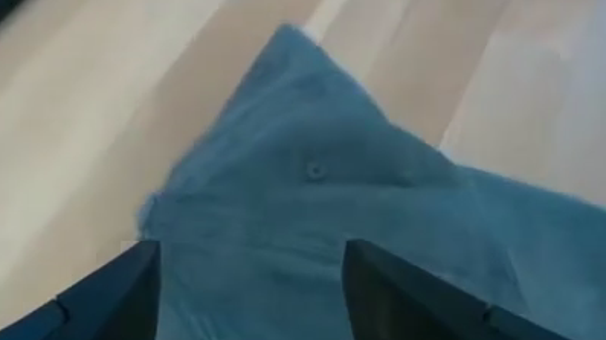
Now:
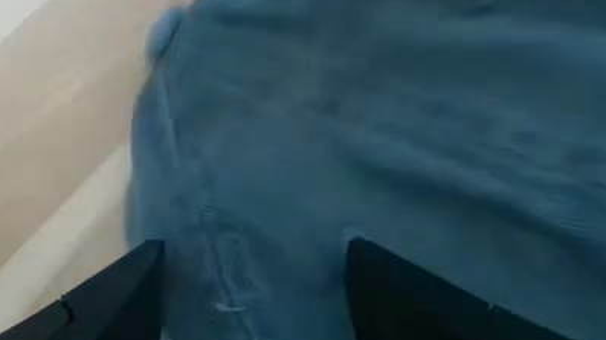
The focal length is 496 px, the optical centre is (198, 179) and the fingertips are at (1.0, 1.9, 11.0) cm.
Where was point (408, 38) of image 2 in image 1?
[277, 200]
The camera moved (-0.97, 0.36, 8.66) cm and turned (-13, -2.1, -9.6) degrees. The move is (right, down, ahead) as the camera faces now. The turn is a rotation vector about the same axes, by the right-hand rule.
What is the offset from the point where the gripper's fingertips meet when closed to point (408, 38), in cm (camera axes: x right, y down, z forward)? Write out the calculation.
Match in image 1: (277, 200)
Lens distortion: small
Corrected for the turn = (277, 200) rotated by (13, 2.1, 9.6) degrees = (302, 102)
Parallax in x = 302 − 408 = -106 px
Pixels from centre = 302 − 198 = 104 px
Depth = (focal length × move right − pixels from centre × move ahead) / parallax = (496 × (-0.97) − 104 × 8.66) / (-106) = (-481.12 − 900.64) / (-106) = -1381.76 / (-106) = 13.0 cm
Right of the camera = (x − centre x) × depth / focal length = (408 − 198) × 13.0 / 496 = 5.5 cm
Down from the camera = (y − centre y) × depth / focal length = (38 − 179) × 13.0 / 496 = -3.7 cm
From the fingertips = (right, down, depth) − fingertips = (5.5, -3.7, 13.0) − (1.0, 1.9, 11.0) = (4.5, -5.6, 2.0) cm
Is that point where the fingertips would close? no
